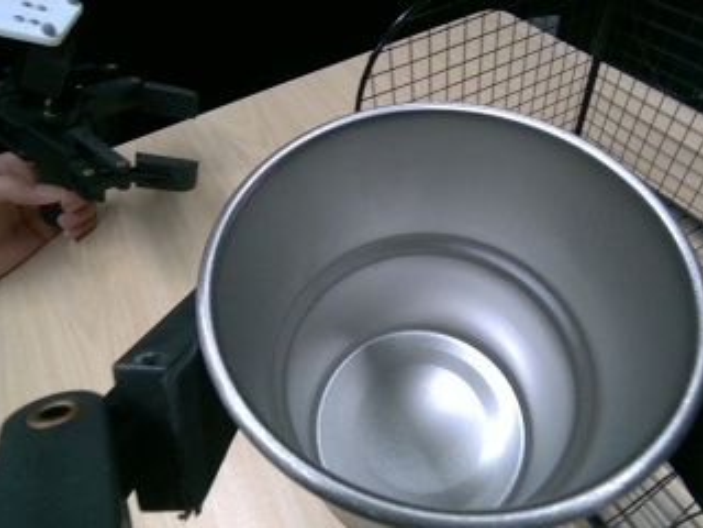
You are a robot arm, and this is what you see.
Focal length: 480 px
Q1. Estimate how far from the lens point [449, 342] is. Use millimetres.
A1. 120 mm

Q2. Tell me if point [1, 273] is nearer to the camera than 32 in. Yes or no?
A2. yes

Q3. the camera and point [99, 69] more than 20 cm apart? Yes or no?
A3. yes

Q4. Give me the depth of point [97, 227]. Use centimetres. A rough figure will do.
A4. 42 cm

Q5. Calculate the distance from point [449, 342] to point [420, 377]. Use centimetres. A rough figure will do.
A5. 1 cm

